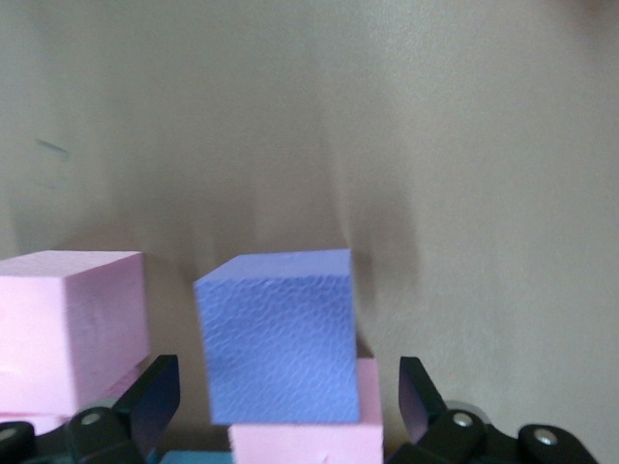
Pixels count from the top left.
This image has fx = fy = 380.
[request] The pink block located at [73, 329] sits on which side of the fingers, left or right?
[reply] Left, that's it.
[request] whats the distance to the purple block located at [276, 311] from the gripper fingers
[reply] The fingertips are 1.7 inches from the purple block located at [276, 311].
